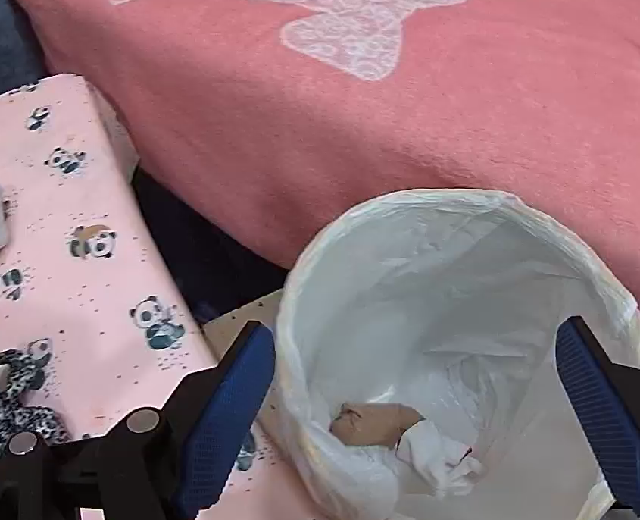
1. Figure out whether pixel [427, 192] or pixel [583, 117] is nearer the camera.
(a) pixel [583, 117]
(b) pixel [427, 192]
(b) pixel [427, 192]
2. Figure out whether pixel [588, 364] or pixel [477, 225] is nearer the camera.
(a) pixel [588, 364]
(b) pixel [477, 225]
(a) pixel [588, 364]
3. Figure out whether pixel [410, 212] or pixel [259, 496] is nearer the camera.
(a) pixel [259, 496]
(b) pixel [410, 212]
(a) pixel [259, 496]
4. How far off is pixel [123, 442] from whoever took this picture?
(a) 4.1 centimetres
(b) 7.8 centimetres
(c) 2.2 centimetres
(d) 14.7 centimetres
(b) 7.8 centimetres
